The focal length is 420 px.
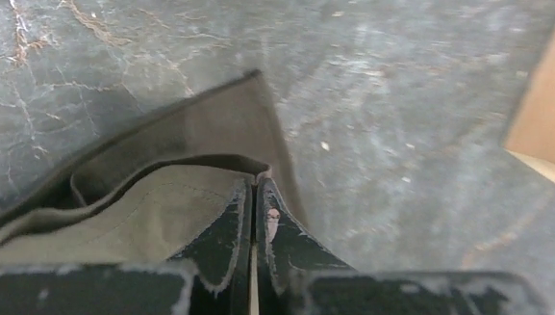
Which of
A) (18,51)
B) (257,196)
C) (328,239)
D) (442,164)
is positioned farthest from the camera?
(442,164)

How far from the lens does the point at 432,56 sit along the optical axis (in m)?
0.271

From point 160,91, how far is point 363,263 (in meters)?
0.188

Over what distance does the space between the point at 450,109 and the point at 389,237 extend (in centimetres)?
10.0

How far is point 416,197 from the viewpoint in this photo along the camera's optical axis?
305 millimetres

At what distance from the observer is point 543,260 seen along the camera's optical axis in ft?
1.450

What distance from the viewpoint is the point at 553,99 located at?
321 millimetres

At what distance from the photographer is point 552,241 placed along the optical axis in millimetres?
440

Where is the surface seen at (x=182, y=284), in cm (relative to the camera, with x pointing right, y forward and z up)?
(-0.8, 3.4, -1.0)

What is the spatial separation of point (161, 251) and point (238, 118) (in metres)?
0.076

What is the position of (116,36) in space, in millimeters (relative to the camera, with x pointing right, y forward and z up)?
(-68, 171, 52)

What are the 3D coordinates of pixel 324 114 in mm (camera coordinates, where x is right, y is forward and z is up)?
(27, 240, 25)

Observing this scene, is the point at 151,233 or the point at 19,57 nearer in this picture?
the point at 19,57

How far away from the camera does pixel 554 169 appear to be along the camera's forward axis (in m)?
0.334

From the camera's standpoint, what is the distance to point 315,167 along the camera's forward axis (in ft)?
0.815

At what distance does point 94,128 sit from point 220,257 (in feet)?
0.402

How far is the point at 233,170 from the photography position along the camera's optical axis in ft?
0.716

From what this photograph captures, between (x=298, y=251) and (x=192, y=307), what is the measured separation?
0.051 metres

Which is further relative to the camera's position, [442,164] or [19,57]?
[442,164]

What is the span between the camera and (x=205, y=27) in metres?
0.190

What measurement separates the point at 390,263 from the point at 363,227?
4.7cm

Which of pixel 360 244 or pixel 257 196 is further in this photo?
pixel 360 244

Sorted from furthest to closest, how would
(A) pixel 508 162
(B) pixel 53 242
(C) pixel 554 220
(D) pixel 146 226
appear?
1. (C) pixel 554 220
2. (A) pixel 508 162
3. (D) pixel 146 226
4. (B) pixel 53 242
